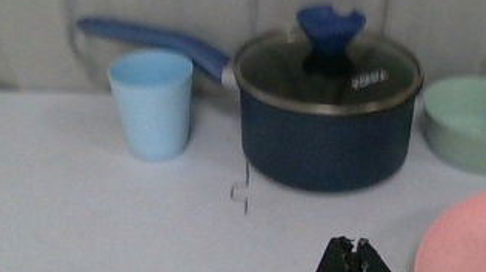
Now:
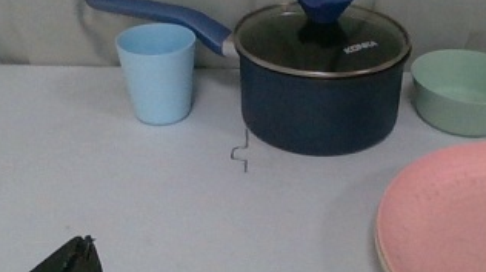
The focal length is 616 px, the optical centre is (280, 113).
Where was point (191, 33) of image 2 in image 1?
[188, 61]
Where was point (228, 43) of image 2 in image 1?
[227, 73]
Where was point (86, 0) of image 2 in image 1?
[78, 25]
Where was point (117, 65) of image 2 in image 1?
[110, 94]
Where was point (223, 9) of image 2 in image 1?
[223, 34]
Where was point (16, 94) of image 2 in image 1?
[2, 123]
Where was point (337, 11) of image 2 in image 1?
[344, 40]
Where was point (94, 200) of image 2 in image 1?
[82, 246]
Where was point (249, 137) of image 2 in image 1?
[250, 174]
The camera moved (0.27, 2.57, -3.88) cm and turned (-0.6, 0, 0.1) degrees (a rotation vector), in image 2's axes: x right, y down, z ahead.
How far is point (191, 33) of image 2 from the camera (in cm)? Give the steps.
Match in image 1: (188, 61)
Lens distortion: small
Corrected for the turn = (188, 61) rotated by (0.6, 0, -0.1) degrees = (188, 55)
Parallax in y = 55 - 33 = 22 px
Pixels from centre = 55 - 113 = -58 px
Depth = (focal length * move down - pixels from centre * move ahead) / parallax = (616 * 2.57 - (-58) * (-3.88)) / 22 = (1583.12 - 225.04) / 22 = 1358.08 / 22 = 61.7 cm
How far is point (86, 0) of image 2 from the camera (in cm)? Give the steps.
Match in image 1: (78, 25)
Lens distortion: small
Corrected for the turn = (78, 25) rotated by (0.6, 0, -0.1) degrees = (78, 19)
Parallax in y = 19 - 0 = 19 px
Pixels from centre = 19 - 113 = -94 px
Depth = (focal length * move down - pixels from centre * move ahead) / parallax = (616 * 2.57 - (-94) * (-3.88)) / 19 = (1583.12 - 364.72) / 19 = 1218.4 / 19 = 64.1 cm
